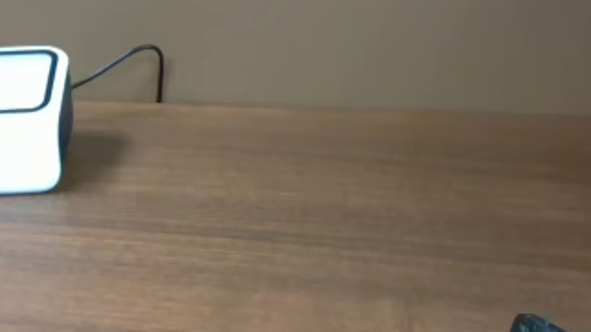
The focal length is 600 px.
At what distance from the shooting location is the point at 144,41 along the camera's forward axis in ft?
1.96

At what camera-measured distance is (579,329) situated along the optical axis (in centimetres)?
37.5

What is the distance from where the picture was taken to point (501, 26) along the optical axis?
591 millimetres

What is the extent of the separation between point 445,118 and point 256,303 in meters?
0.33

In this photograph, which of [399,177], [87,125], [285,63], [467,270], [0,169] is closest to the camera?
[467,270]

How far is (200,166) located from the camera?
514mm

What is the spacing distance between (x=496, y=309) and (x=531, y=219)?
11.2cm

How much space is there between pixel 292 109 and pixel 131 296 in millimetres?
311

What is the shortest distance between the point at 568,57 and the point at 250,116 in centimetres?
31.3

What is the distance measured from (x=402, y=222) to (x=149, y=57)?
0.32 m

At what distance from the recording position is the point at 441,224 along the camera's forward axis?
459 millimetres

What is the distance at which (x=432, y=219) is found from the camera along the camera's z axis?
0.46m

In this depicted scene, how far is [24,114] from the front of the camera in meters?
0.44

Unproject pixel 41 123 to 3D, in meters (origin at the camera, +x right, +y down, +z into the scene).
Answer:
(-0.198, -0.032, 0.443)

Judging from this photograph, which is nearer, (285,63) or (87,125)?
(87,125)

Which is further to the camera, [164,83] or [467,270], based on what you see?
[164,83]

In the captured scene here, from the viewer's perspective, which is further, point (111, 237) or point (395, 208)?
point (395, 208)

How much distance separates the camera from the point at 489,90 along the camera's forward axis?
2.051 feet

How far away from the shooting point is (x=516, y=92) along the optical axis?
62.6 centimetres

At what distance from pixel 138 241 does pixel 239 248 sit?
72mm

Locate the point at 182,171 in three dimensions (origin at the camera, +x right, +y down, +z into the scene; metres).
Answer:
(-0.098, 0.005, 0.507)

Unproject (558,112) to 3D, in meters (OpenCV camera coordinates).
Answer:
(0.264, -0.055, 0.640)

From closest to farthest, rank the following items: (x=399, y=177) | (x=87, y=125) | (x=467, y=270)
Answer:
(x=467, y=270) → (x=399, y=177) → (x=87, y=125)
